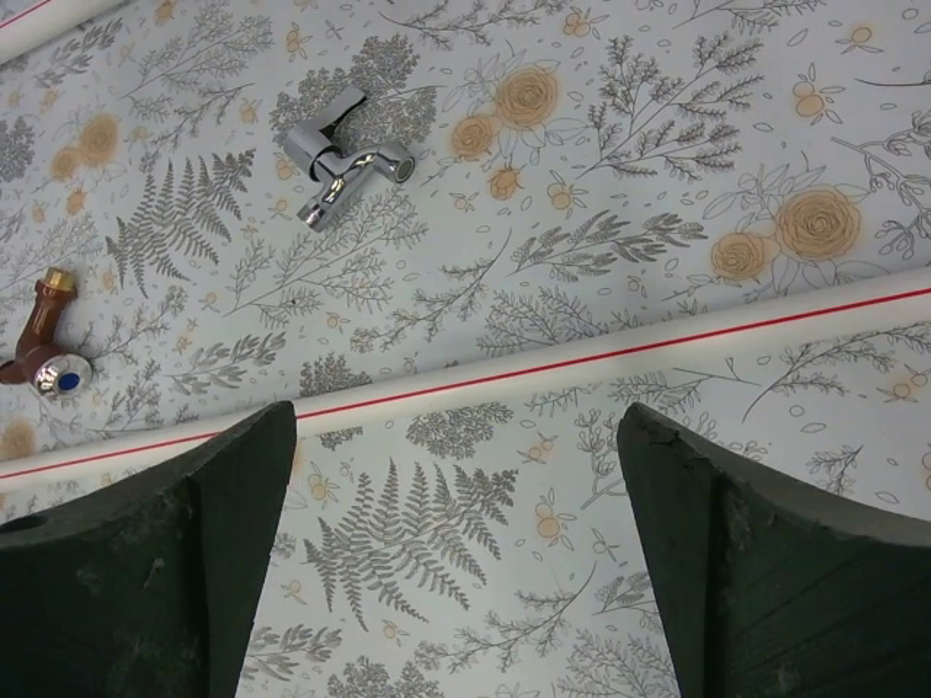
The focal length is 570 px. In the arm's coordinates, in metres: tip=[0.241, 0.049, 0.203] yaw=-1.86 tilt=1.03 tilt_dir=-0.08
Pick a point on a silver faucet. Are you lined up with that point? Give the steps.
Silver faucet: at (342, 153)
Spot straight below the gripper: (569, 413)
Offset right in the image ≈ -0.146 m
Offset up in the image ≈ 0.178 m
Image right, in the arm's axes = (cos(yaw), sin(yaw)) = (cos(-1.86), sin(-1.86)) = (-0.285, -0.958)
Image up, in the arm's axes = (-sin(yaw), cos(yaw)) = (0.958, -0.285)
Move = offset right × image right + offset up × image up = -0.146 × (-0.285, -0.958) + 0.178 × (0.958, -0.285) = (0.212, 0.089) m
Target = tip + move = (0.241, 0.049) + (0.212, 0.089) = (0.453, 0.138) m
Length of the move = √(0.212² + 0.089²) = 0.230 m
Lined up (within 0.02 m)? 0.230 ≥ 0.02, so no
